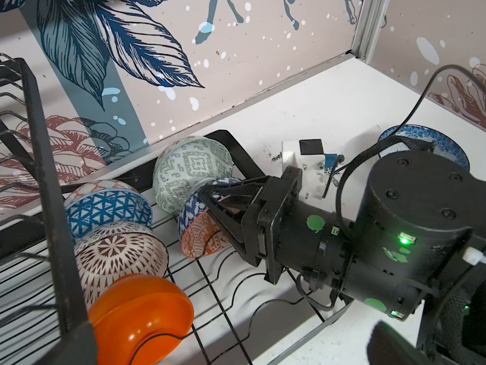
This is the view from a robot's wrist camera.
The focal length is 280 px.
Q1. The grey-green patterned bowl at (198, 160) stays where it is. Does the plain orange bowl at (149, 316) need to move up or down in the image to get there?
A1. up

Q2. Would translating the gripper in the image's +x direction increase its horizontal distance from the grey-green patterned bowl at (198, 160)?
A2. yes

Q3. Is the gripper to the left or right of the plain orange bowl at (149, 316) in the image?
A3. right

